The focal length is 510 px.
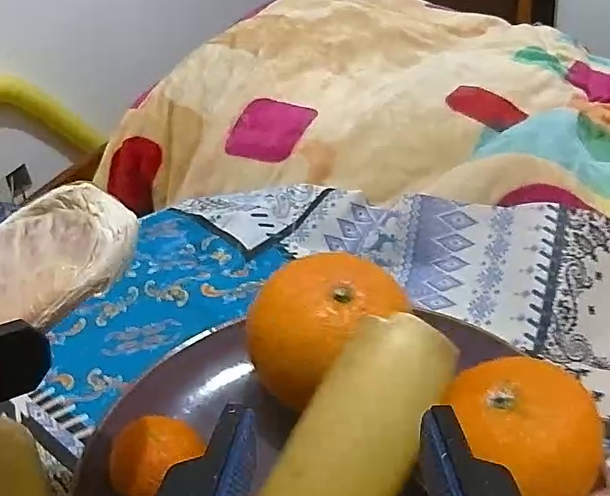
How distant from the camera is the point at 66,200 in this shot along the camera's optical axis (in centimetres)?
13.3

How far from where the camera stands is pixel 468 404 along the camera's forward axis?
0.484 feet

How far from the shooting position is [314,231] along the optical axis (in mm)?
429

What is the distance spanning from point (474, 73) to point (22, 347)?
615 mm

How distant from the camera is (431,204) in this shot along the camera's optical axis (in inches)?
14.81

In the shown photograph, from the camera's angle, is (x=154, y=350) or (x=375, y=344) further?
(x=154, y=350)

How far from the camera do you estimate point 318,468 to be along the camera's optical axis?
13.0 centimetres

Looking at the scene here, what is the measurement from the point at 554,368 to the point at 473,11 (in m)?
2.520

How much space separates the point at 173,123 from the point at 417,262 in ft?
1.300

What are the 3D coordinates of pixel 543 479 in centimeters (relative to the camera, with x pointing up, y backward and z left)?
(-6.6, -12.7, -6.9)

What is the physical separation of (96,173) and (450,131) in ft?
1.603

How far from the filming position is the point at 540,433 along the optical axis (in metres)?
0.132

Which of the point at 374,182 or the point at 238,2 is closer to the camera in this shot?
the point at 374,182

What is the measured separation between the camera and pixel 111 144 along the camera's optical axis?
68.4 cm

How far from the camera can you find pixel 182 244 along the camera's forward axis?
407mm

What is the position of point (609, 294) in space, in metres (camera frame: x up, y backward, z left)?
(-0.027, -0.300, -0.202)

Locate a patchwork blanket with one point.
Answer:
(516, 119)
